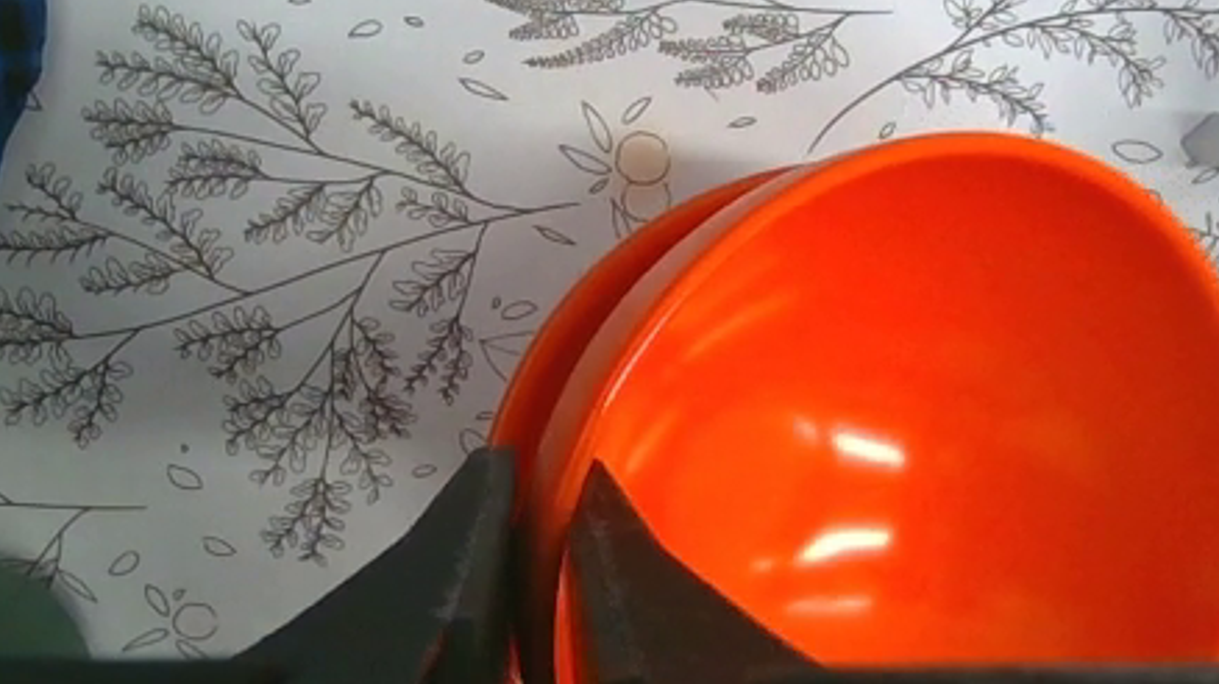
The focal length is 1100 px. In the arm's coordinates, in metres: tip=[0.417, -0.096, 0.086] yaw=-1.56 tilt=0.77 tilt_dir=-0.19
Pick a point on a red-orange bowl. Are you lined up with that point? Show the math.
Red-orange bowl: at (925, 401)
Spot straight below the gripper: (538, 481)
Gap right in the image ≈ 0.068 m
Gap up in the image ≈ 0.005 m
Image right, in the arm's axes = (cos(yaw), sin(yaw)) = (cos(-1.56), sin(-1.56)) = (0.011, -1.000)
Image up, in the arm's axes = (-sin(yaw), cos(yaw)) = (1.000, 0.011)
Move = gap right · image right + gap up · image up = 0.068 · (0.011, -1.000) + 0.005 · (1.000, 0.011) = (0.006, -0.068) m
New position = tip + move = (0.417, -0.096) + (0.006, -0.068) = (0.423, -0.164) m
Distance to move = √(0.006² + (-0.068)²) = 0.068 m
Lined up (within 0.02 m)? 0.068 ≥ 0.02, so no
